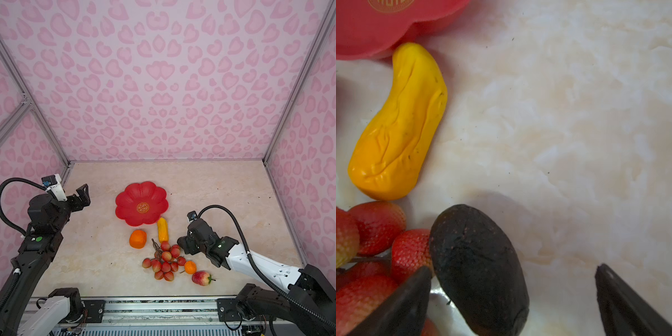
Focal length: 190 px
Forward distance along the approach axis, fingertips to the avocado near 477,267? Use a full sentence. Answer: Along where the gripper points, the separation between its tips and the avocado near 477,267 is 0.009 meters.
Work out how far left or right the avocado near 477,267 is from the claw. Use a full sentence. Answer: Seen from the wrist camera, the avocado near 477,267 is offset from the fingertips by 0.018 meters to the left.
